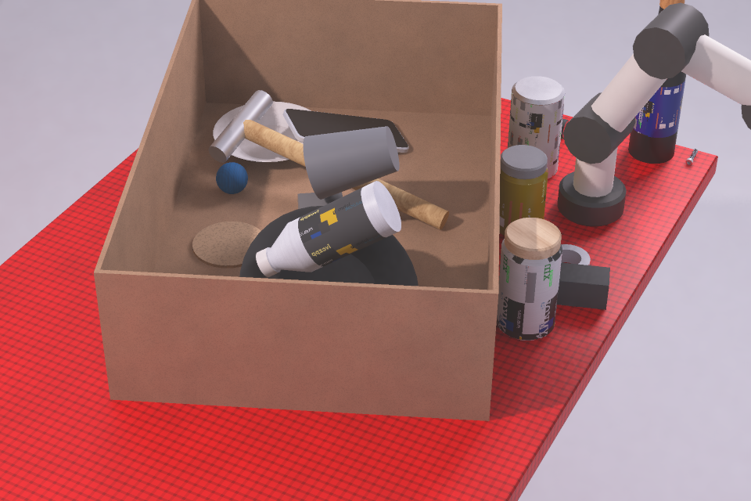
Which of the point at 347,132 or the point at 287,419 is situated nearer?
the point at 287,419

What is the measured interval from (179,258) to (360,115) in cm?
38.4

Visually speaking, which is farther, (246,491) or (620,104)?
(620,104)

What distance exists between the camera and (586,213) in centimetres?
184.2

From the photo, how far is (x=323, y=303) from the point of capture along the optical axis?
150.2 cm

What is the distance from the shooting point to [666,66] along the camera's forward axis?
167.9cm

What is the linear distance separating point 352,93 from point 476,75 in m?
0.170

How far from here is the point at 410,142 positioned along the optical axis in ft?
6.560

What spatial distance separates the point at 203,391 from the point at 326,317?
0.559 ft

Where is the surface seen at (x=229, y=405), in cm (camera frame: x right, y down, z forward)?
(-15.4, 16.3, 159.5)

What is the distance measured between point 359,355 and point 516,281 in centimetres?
20.6

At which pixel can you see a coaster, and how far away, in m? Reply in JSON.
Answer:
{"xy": [224, 243], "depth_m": 1.811}

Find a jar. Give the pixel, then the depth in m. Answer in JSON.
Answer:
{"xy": [522, 184], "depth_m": 1.779}

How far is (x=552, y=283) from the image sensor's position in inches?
64.58

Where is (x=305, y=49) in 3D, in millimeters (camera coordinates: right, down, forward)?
(-93, -266, 2013)

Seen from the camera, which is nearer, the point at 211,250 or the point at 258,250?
the point at 258,250

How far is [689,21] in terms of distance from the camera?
1.681m

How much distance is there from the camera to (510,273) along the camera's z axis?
1633 mm

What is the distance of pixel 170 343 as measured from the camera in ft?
5.081
